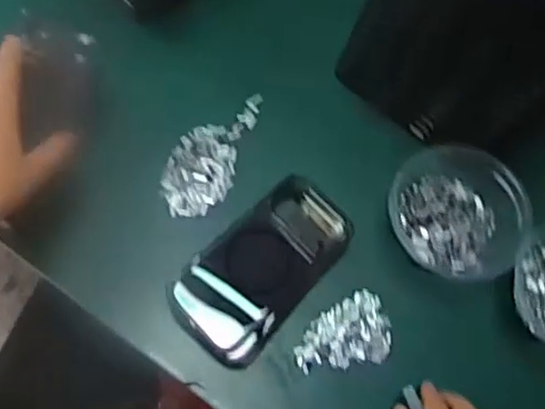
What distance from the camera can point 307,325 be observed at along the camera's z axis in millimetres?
535

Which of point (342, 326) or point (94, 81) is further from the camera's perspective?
point (94, 81)

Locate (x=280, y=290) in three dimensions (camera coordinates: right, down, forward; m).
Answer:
(0.006, 0.071, 0.540)

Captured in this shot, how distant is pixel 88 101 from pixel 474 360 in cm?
41.5

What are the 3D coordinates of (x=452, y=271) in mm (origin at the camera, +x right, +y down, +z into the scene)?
(149, 56, 548)

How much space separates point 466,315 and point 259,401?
18.4 centimetres

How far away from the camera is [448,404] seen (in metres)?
0.503

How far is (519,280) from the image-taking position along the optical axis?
0.537m

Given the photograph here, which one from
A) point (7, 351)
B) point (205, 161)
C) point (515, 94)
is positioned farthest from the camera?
point (7, 351)

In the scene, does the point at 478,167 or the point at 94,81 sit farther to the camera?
the point at 94,81

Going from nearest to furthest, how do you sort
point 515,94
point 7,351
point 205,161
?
1. point 515,94
2. point 205,161
3. point 7,351

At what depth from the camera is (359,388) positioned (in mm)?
527

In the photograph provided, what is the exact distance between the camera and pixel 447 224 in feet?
1.852

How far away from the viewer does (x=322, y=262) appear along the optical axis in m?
0.538

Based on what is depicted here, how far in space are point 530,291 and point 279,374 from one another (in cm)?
21.6

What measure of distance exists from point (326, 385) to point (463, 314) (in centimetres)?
12.8

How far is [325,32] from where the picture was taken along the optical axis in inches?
24.30

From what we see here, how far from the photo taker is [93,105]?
24.10 inches

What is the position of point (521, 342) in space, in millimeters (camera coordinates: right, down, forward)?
(199, 110, 531)

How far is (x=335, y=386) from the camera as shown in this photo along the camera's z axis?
1.725 feet

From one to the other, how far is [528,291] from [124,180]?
1.219ft

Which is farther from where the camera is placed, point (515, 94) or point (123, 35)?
point (123, 35)
